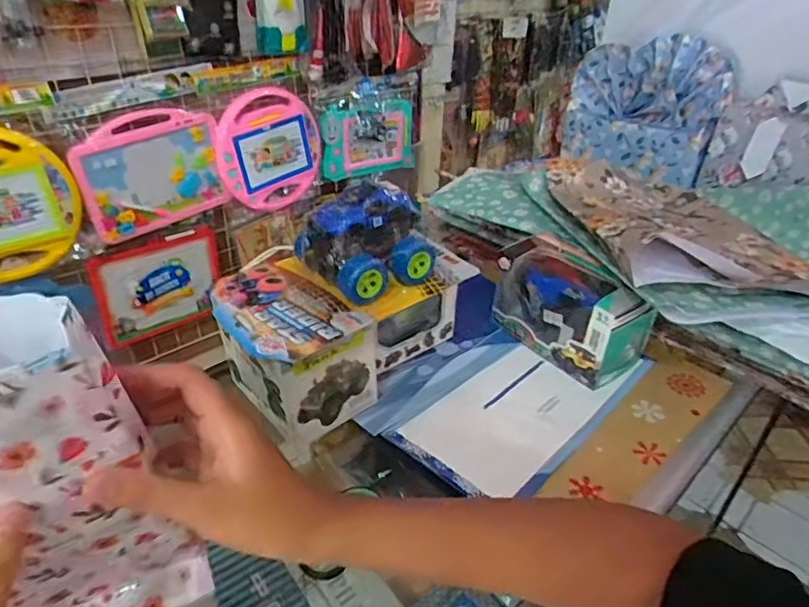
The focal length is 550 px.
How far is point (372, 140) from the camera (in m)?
1.476
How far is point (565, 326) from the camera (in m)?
0.498
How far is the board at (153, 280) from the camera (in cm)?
129.1
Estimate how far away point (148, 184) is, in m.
1.146
